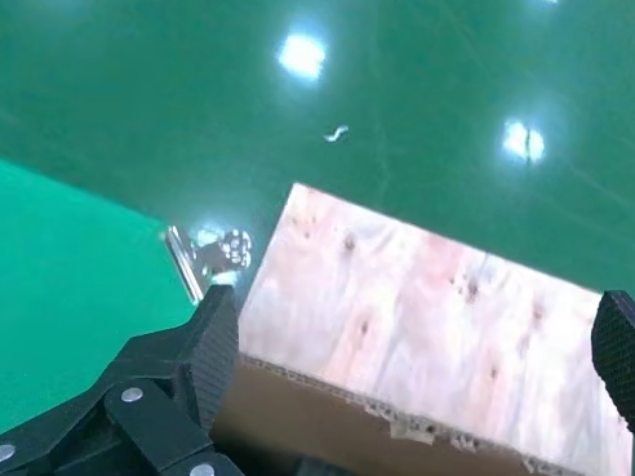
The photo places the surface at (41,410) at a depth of four hundred forty-one millimetres.
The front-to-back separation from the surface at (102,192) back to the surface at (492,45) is one hundred thirty-five millimetres.
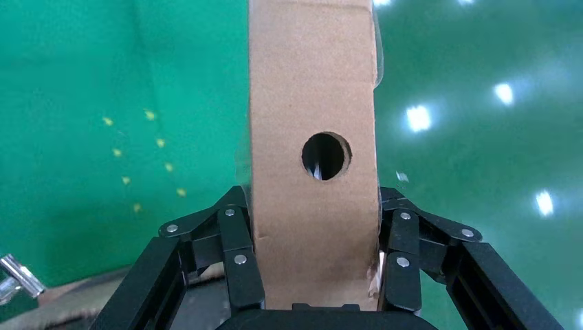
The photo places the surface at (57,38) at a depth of five hundred forty-three millimetres.
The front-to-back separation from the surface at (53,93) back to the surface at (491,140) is two hundred twenty-one millimetres.
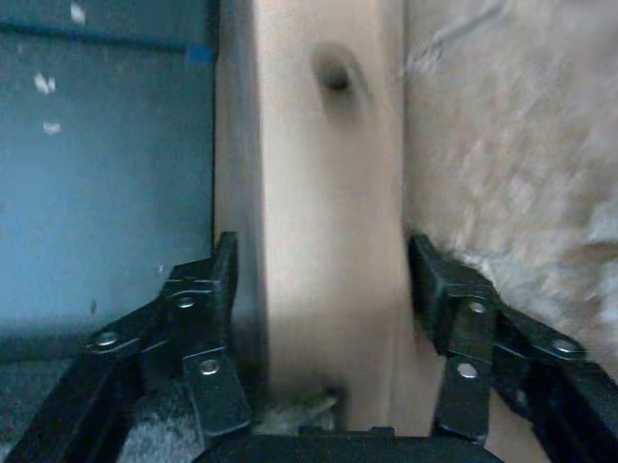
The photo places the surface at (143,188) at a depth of two hundred twenty-six millimetres.
